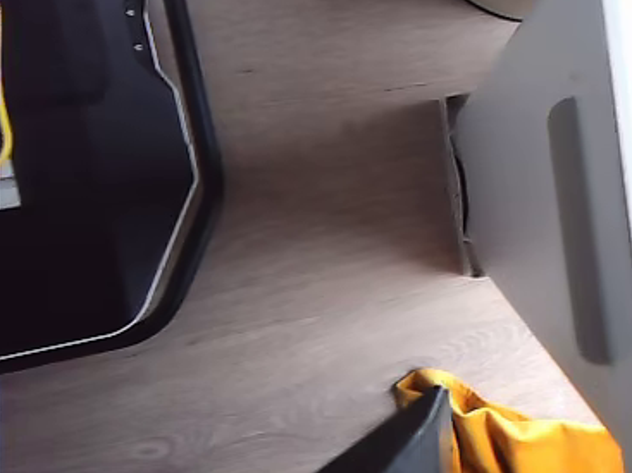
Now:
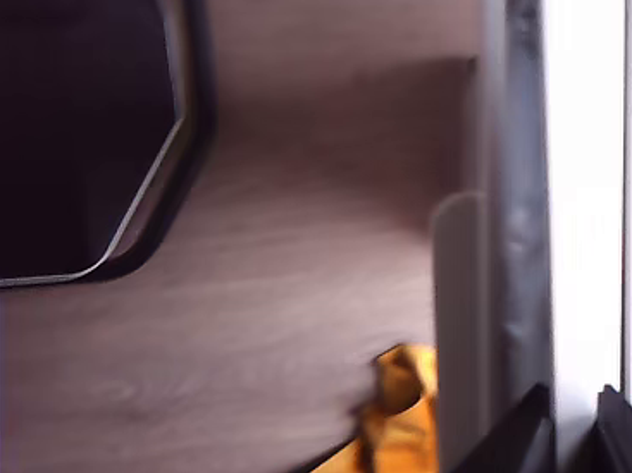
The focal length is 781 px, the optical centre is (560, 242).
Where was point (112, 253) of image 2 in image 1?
[146, 310]
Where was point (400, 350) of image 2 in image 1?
[415, 374]
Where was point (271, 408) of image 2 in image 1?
[300, 447]
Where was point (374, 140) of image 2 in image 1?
[367, 183]
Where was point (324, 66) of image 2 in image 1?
[314, 122]
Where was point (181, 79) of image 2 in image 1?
[193, 145]
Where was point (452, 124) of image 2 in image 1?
[434, 160]
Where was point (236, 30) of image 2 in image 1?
[231, 99]
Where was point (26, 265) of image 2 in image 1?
[69, 331]
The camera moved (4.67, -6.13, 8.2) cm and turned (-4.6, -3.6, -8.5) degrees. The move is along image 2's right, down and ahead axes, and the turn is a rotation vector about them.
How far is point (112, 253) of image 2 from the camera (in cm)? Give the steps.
In image 1: (146, 310)
Lens distortion: small
Corrected for the turn = (146, 310) rotated by (4.6, 3.6, 8.5) degrees = (206, 190)
Disparity in x = 206 − 112 = 94 px
Pixels from centre = 206 − 560 = -354 px
Depth = (focal length × move right − pixels from centre × move ahead) ÷ disparity = (781 × 4.67 − (-354) × 8.2) ÷ 94 = (3647.27 − (-2902.8)) ÷ 94 = 6550.07 ÷ 94 = 69.7 cm
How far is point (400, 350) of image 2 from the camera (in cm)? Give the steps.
In image 1: (415, 374)
Lens distortion: small
Corrected for the turn = (415, 374) rotated by (4.6, 3.6, 8.5) degrees = (453, 291)
Disparity in y = 291 − 350 = -59 px
Pixels from centre = 291 − 242 = 49 px
Depth = (focal length × move down − pixels from centre × move ahead) ÷ disparity = (781 × (-6.13) − 49 × 8.2) ÷ (-59) = (-4787.53 − 401.8) ÷ (-59) = -5189.33 ÷ (-59) = 88.0 cm
